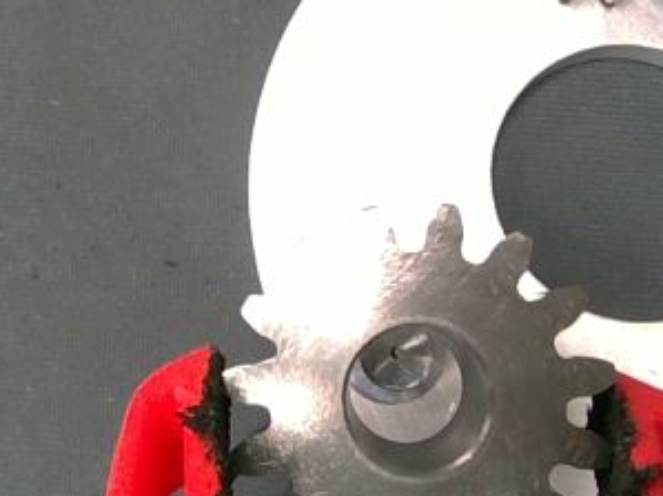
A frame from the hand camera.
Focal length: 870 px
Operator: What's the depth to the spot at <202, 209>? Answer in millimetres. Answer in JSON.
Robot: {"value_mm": 162}
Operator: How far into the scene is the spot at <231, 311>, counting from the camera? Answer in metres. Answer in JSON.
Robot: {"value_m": 0.160}
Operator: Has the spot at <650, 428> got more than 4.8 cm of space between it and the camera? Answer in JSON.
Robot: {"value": true}
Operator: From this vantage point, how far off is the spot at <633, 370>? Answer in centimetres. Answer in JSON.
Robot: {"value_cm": 15.1}
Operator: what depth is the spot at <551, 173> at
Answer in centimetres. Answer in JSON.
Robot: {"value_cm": 16.2}
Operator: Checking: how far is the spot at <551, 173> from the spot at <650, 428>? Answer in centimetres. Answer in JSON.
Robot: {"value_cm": 8.6}
